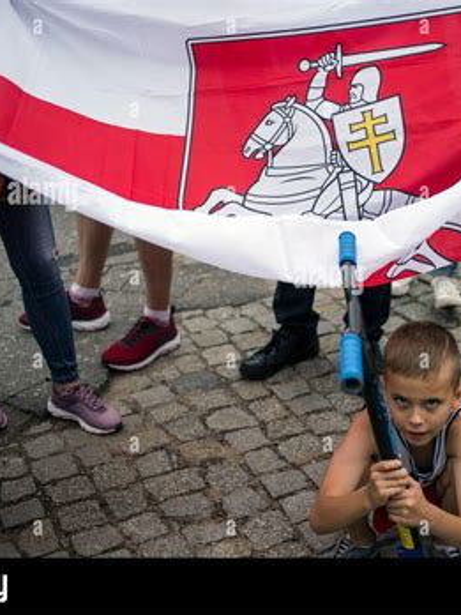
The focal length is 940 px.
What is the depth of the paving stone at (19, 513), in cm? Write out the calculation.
Edge pixels: (0, 521), (43, 507)
True size ≈ 15.2 cm
Size in pixels = √((43 - 0)² + (521 - 507)²) = 45 px
Distance from the camera = focal length × true size / size in pixels = 940 × 15.2 / 45 = 317.5 cm
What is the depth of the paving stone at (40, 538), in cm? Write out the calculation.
Edge pixels: (17, 541), (58, 541)
True size ≈ 13.4 cm
Size in pixels = 58 - 17 = 41 px
Distance from the camera = focal length × true size / size in pixels = 940 × 13.4 / 41 = 307.2 cm
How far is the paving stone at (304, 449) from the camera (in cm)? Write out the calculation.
Edge pixels: (278, 455), (332, 442)
True size ≈ 20.7 cm
Size in pixels = √((332 - 278)² + (455 - 442)²) = 56 px
Distance from the camera = focal length × true size / size in pixels = 940 × 20.7 / 56 = 347.5 cm
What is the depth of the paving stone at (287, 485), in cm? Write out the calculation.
Edge pixels: (265, 488), (306, 476)
True size ≈ 15.1 cm
Size in pixels = √((306 - 265)² + (488 - 476)²) = 43 px
Distance from the camera = focal length × true size / size in pixels = 940 × 15.1 / 43 = 330.1 cm
